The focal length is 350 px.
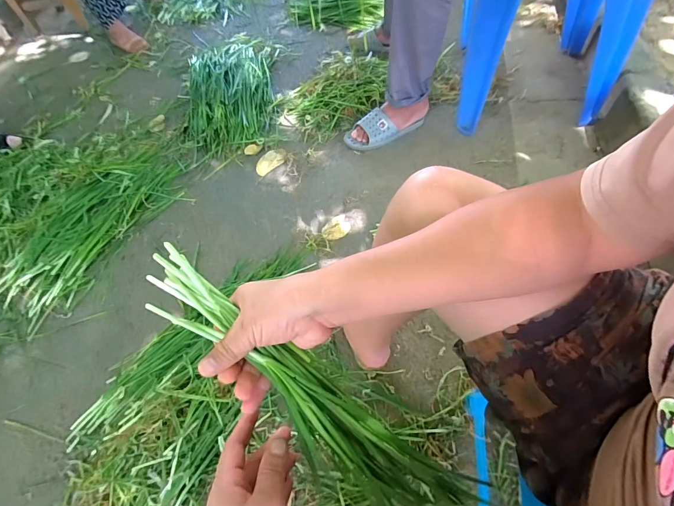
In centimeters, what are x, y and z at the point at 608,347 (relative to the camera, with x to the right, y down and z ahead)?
(22.5, 7.8, 28.0)

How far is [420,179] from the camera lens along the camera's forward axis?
355mm

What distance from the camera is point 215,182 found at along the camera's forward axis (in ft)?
3.451

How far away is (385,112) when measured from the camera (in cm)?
101.1

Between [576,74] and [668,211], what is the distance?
1243mm

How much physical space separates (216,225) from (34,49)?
61.74 inches

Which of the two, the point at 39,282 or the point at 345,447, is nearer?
the point at 345,447

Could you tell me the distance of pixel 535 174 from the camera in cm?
91.8

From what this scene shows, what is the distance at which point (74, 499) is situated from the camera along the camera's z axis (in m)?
0.649

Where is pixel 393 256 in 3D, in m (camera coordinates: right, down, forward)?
(0.045, 0.002, 0.276)

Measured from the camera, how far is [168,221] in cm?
99.8

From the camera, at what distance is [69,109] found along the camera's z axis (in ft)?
4.411

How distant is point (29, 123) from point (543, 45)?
1934 millimetres

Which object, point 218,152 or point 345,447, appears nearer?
point 345,447

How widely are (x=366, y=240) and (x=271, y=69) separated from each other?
861 millimetres

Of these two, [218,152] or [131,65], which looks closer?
[218,152]

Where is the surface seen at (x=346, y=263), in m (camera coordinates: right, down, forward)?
(0.009, 0.008, 0.282)

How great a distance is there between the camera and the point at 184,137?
3.814 ft

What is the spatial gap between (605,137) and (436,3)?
0.606 meters

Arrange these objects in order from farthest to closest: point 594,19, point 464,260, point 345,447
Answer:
point 594,19 > point 345,447 > point 464,260

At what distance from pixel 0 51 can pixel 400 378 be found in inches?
94.23

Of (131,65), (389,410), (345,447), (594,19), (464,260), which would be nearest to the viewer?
(464,260)

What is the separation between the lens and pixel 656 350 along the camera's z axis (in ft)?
0.630
